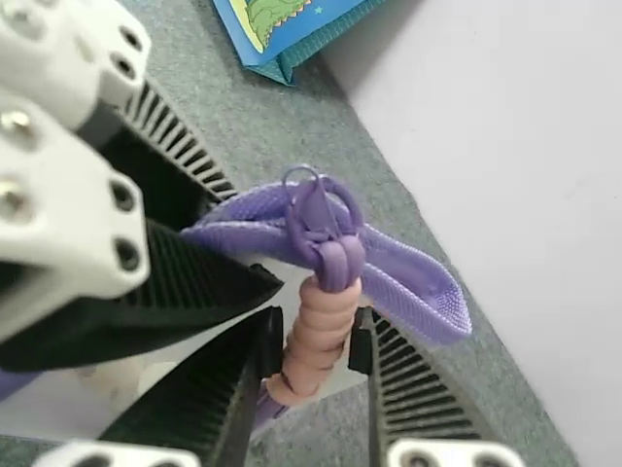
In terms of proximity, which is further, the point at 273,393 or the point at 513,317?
the point at 513,317

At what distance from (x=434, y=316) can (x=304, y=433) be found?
21.7 cm

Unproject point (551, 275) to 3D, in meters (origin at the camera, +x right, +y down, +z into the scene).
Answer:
(0.240, 0.043, 0.457)

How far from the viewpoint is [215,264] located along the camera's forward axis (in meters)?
0.107

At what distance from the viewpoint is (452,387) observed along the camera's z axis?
9.1 centimetres

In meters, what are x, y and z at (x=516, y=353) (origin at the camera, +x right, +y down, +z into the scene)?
(0.219, 0.134, 0.493)

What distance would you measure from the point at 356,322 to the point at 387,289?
0.024 meters

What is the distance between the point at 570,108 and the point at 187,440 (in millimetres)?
467

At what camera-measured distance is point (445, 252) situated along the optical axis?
0.542 meters

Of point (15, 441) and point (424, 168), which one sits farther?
point (424, 168)

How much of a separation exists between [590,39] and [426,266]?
1.203 ft

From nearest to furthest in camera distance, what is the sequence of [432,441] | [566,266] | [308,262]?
[432,441]
[308,262]
[566,266]

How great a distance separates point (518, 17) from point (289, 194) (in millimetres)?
450

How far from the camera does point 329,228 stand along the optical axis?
0.371ft

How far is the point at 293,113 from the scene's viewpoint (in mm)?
547

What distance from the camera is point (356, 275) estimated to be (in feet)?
0.374

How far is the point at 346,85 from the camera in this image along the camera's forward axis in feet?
2.067

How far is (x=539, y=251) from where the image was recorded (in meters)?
0.463

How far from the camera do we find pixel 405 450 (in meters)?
0.072

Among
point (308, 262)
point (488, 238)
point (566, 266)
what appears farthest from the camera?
point (488, 238)

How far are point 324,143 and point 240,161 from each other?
0.132m

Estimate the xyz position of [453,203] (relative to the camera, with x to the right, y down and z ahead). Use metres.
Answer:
(0.160, -0.036, 0.529)

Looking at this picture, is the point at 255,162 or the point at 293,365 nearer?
the point at 293,365
